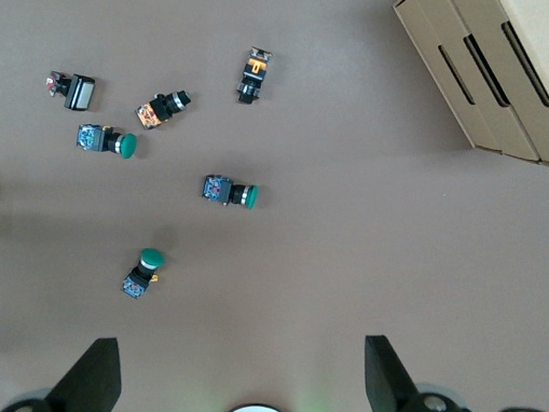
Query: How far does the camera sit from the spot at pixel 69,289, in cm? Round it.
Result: 70
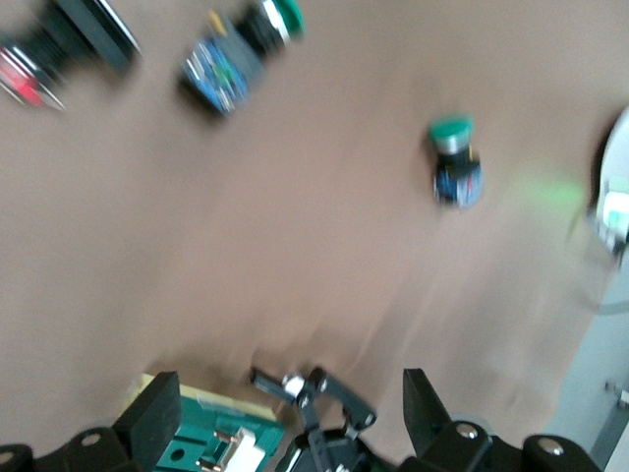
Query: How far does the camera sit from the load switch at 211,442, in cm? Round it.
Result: 26
